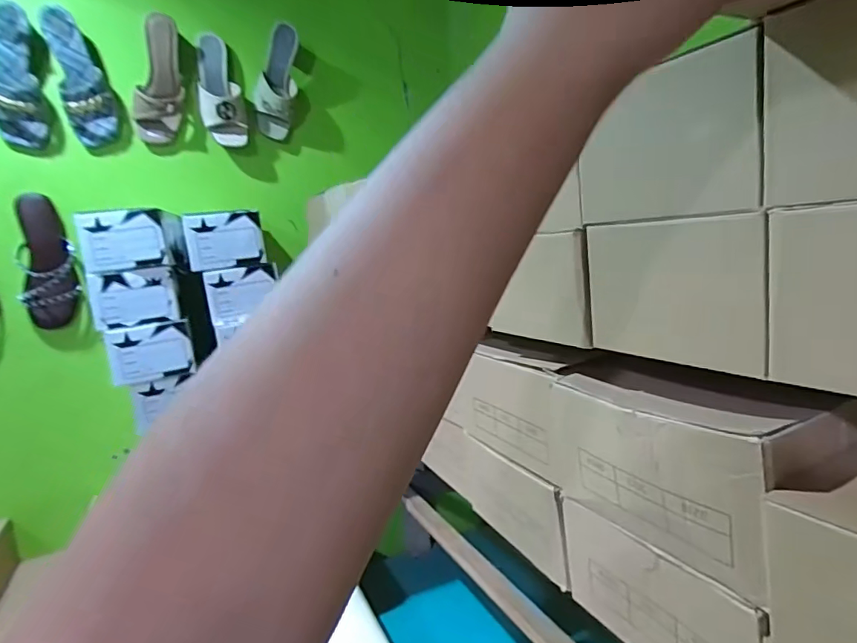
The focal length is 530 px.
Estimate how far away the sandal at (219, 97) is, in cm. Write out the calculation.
Edge pixels: (209, 32), (228, 147)
True size ≈ 23.3 cm
Size in pixels = √((228 − 209)² + (147 − 32)²) = 117 px
Distance from the camera = focal length × true size ÷ size in pixels = 530 × 23.3 ÷ 117 = 105.5 cm
